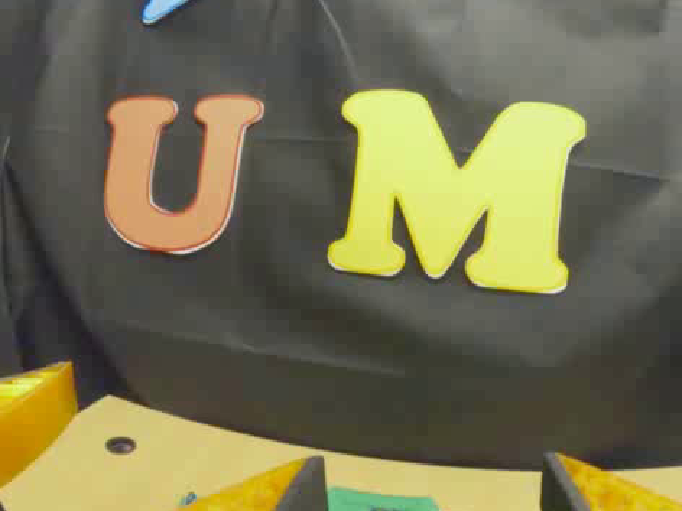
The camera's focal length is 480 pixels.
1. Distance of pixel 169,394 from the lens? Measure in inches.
30.7 in.
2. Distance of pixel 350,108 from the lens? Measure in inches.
26.1 in.
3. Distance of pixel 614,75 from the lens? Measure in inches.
22.1 in.
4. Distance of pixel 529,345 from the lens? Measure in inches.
24.5 in.
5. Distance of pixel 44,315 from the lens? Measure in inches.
31.8 in.
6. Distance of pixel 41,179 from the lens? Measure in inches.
30.0 in.
